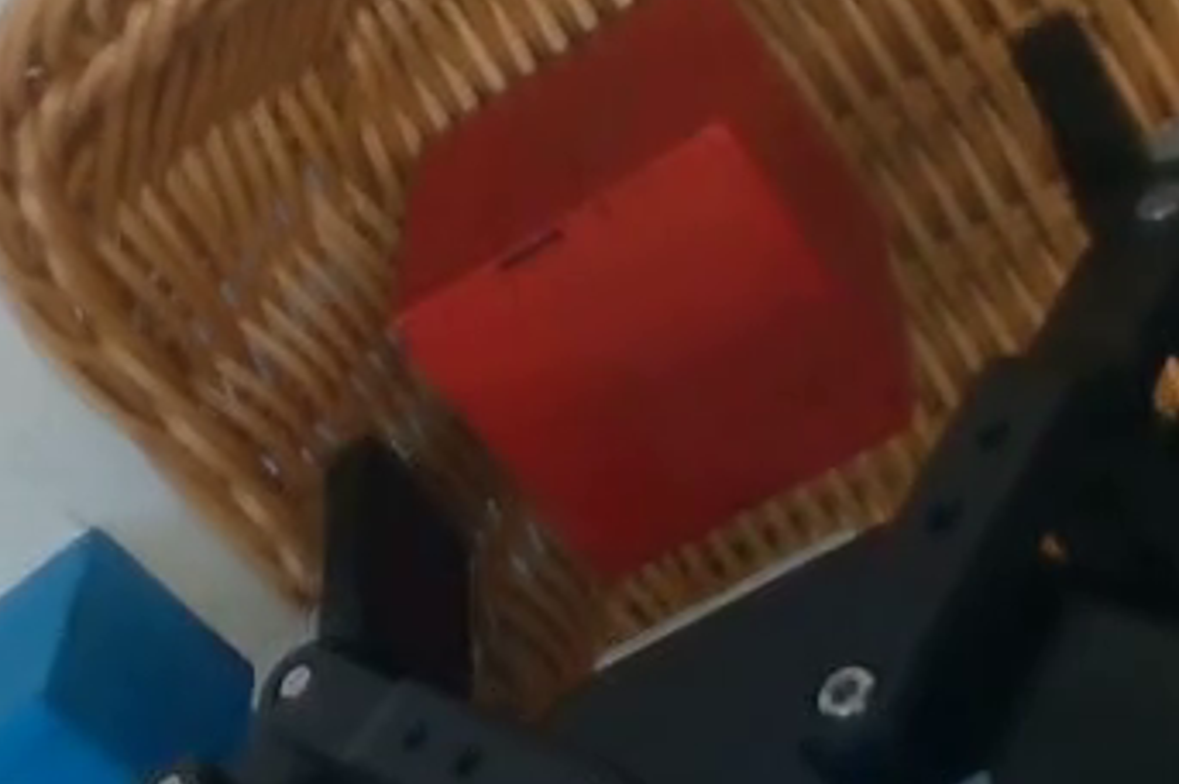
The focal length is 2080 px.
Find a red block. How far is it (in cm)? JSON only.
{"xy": [644, 283], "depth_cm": 25.3}
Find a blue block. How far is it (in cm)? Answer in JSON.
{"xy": [25, 730], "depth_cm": 32.8}
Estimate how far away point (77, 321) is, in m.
0.274
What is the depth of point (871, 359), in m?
0.258
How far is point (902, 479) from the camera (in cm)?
33.1
